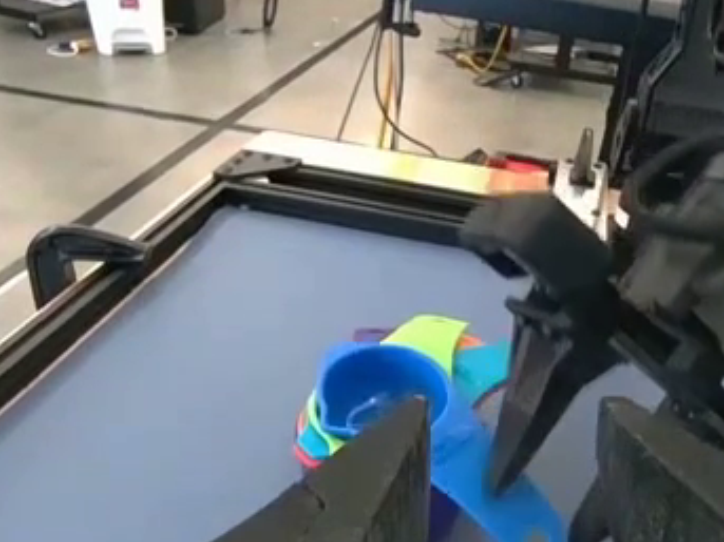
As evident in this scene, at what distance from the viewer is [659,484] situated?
0.07 m

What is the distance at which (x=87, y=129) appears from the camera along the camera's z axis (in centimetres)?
298.7

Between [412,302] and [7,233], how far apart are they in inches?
82.61

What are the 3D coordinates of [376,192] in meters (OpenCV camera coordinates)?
(0.015, -0.070, 0.629)

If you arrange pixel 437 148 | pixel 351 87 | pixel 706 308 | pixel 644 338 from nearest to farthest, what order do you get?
pixel 706 308
pixel 644 338
pixel 437 148
pixel 351 87

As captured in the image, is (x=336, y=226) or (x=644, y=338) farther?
(x=336, y=226)

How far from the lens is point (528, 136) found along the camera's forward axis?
3086 millimetres

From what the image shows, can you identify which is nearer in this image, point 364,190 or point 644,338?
point 644,338

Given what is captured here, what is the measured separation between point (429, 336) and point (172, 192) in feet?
7.62

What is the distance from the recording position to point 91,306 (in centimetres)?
47.0

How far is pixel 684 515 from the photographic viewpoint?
69 mm

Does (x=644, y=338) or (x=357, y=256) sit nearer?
(x=644, y=338)

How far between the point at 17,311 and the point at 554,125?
2.38 m

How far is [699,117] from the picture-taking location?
0.47 meters

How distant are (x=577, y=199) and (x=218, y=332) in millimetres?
345

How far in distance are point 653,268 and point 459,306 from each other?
9.96 inches

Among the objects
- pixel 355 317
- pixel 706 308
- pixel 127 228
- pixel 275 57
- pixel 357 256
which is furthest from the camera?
pixel 275 57

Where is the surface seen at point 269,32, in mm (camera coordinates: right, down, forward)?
(-546, -1449, 4347)

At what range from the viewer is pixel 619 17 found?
839 mm

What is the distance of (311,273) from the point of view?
53.4 centimetres

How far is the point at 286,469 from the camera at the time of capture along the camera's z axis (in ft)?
1.21

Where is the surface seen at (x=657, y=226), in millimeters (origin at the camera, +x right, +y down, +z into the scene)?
(116, -18, 257)

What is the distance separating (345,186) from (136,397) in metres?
0.29
